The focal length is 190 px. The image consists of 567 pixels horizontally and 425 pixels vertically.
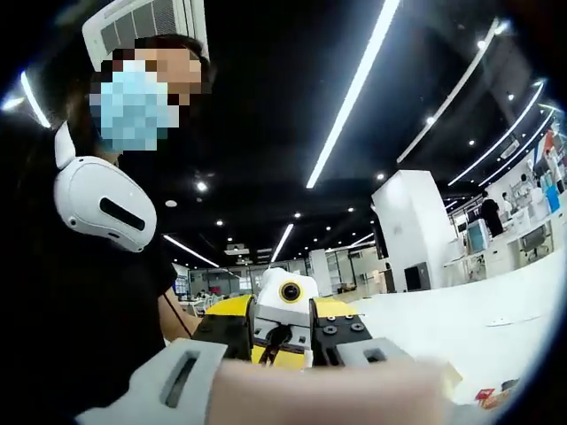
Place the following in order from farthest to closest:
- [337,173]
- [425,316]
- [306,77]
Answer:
[337,173], [306,77], [425,316]

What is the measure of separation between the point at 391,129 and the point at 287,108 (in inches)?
61.48

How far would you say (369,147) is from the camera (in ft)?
8.380

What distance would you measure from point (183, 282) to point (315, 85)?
649.1 cm

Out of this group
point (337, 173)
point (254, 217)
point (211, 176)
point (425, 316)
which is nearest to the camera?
point (425, 316)

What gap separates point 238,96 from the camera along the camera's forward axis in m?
1.718

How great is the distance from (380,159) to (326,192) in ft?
4.206

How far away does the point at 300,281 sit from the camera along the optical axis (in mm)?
204

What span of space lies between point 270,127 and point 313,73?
2.953 ft

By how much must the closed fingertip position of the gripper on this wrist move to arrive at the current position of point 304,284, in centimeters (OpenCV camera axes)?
(1.5, 2.3, 7.4)

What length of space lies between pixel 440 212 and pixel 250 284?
18.202ft

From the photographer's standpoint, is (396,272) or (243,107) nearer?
(243,107)

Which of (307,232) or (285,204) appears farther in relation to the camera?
(307,232)

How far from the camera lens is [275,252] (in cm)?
567.1

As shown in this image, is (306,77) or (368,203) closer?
(306,77)

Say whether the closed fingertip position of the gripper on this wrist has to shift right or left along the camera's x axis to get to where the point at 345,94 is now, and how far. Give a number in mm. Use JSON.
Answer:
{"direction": "right", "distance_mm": 595}

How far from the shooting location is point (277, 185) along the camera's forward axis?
10.961 feet

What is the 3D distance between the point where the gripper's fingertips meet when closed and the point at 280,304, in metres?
0.080

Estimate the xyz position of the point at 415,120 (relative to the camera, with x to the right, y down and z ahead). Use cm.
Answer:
(197.6, -140.2, 198.4)

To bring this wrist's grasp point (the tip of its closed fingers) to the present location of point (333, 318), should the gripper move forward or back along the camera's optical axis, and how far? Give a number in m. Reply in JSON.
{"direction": "back", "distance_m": 0.048}

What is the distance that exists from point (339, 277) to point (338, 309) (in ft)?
19.820

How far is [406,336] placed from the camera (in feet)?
1.764

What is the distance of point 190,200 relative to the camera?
11.054ft

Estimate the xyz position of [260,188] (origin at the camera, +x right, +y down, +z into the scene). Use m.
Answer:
(-0.386, -0.493, 3.347)

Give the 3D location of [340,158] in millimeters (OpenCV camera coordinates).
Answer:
(940, -900, 2784)

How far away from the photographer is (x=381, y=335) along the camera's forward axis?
2.168 ft

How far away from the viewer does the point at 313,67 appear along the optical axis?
1447 mm
